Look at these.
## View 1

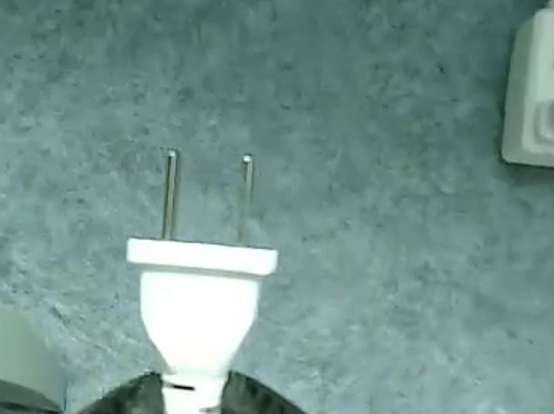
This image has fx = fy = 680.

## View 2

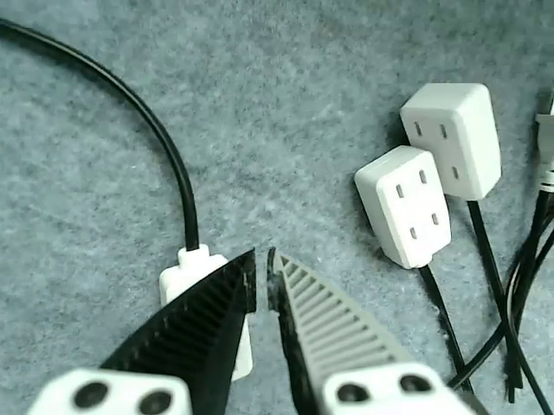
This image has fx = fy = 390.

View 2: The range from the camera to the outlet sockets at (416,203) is 16.6 cm.
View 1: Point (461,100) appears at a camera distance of 24.4 cm.
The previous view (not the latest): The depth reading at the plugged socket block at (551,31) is 22.6 cm.
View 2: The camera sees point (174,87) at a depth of 14.8 cm.
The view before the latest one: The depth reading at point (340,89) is 24.3 cm.
